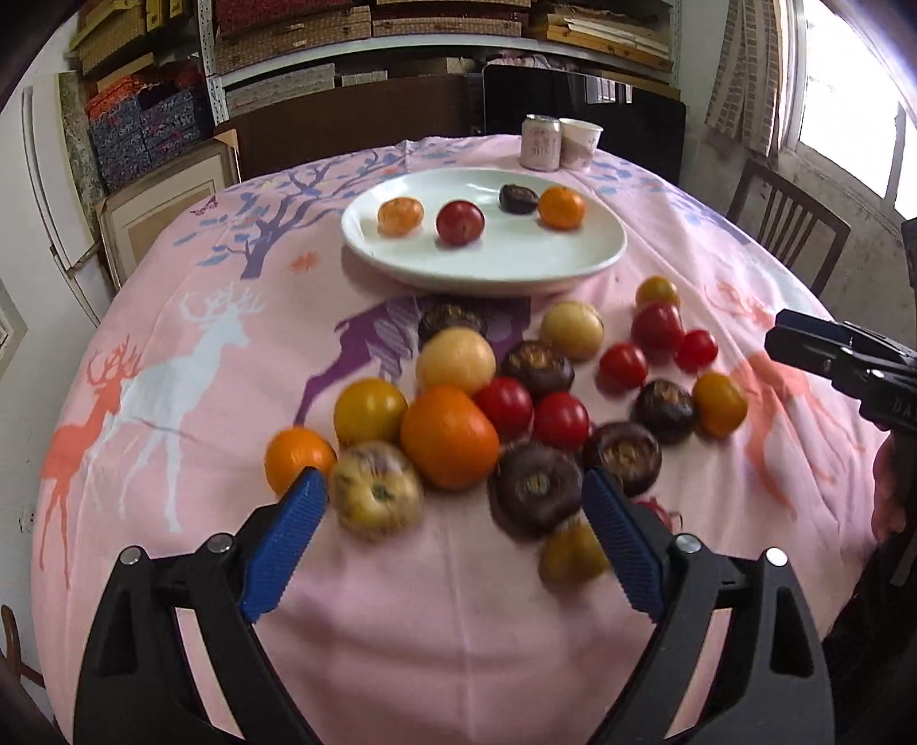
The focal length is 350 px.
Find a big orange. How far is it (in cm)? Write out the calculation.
Position in the image: (449, 436)
Edge pixels: (416, 396), (481, 482)
Size in the image = √((481 - 416)² + (482 - 396)²) = 108 px
Actual size ≈ 4.7 cm
Distance from the camera = focal length × actual size / size in the image = 350 × 4.7 / 108 = 15.2 cm
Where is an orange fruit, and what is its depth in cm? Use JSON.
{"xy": [400, 216], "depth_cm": 29.2}
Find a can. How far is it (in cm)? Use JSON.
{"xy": [540, 141], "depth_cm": 44.5}
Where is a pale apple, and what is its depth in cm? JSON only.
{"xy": [376, 495], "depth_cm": 12.9}
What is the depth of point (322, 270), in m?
0.289
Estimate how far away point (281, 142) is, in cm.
90.1
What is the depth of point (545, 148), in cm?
45.4
